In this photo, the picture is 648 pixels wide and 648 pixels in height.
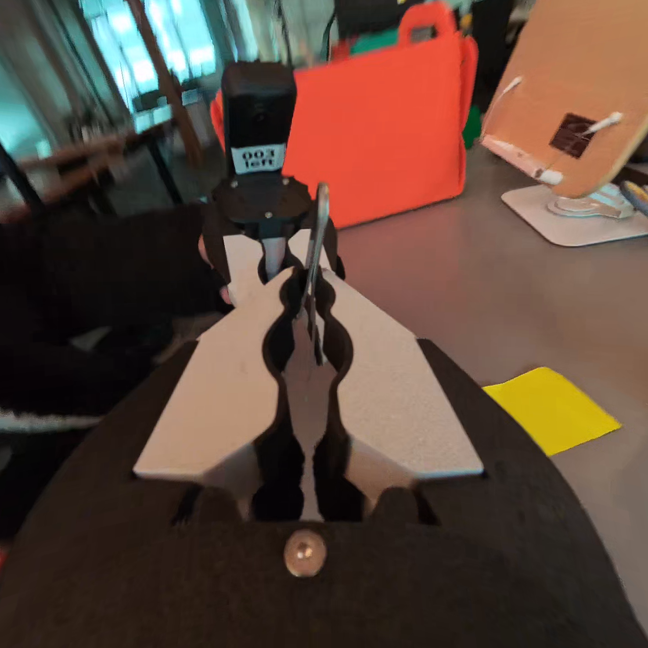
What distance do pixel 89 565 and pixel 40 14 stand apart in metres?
6.914

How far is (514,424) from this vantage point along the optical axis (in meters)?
0.075

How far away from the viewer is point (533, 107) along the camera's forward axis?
1.695 ft

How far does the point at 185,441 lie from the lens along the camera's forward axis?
0.069m

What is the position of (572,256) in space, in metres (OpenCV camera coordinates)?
(0.340, -0.097, 0.500)

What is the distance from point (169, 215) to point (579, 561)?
1.354 ft

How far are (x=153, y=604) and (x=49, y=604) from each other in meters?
0.015

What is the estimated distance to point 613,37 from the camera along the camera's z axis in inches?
15.71

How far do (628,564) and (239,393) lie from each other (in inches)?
12.04

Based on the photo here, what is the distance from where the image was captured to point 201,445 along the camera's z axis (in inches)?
2.71

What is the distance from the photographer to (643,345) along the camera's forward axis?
368 millimetres

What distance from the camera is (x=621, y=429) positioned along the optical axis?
310 millimetres

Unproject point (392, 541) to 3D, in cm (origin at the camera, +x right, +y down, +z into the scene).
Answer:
(0.9, 3.1, 5.3)

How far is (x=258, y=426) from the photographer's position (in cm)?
7.2

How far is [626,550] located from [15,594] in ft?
1.098

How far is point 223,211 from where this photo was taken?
24.9 centimetres

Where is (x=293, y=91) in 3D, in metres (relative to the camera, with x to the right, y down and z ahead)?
(-0.019, -0.140, 0.205)

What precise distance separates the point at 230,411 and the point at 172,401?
0.014 m
